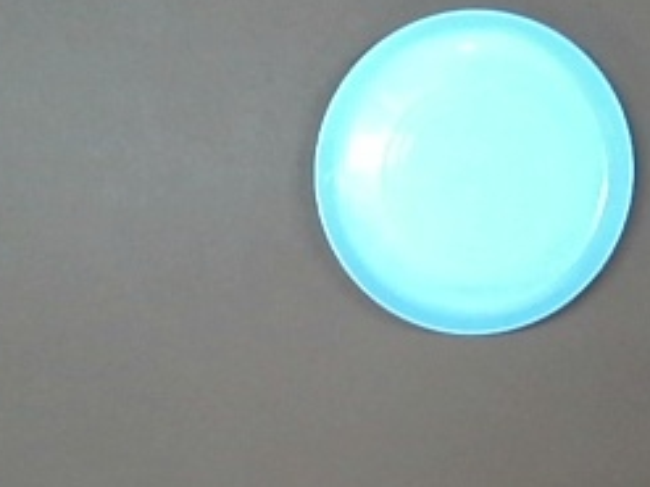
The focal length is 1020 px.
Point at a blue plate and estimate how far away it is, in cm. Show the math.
Pixel: (472, 164)
Edge pixels: (475, 11), (475, 333)
Apparent span = 333 − 11 = 322 px
Real span ≈ 18.3 cm
Depth = focal length × real span / apparent span = 1020 × 18.3 / 322 = 58.0 cm
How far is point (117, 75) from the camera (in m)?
0.611
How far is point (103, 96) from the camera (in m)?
0.614
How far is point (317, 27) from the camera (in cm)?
59.9
